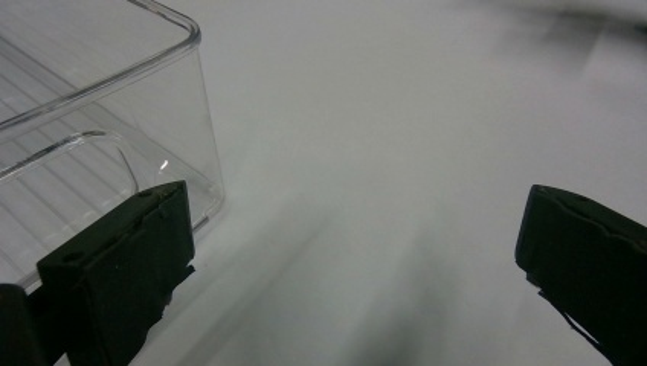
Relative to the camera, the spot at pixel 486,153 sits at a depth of 0.19 meters.
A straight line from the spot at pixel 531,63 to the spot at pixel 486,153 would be 0.14 meters long.
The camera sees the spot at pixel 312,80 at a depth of 0.21 meters.
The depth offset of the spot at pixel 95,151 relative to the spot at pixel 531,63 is -0.11 meters.
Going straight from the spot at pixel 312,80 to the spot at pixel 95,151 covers 0.13 meters.
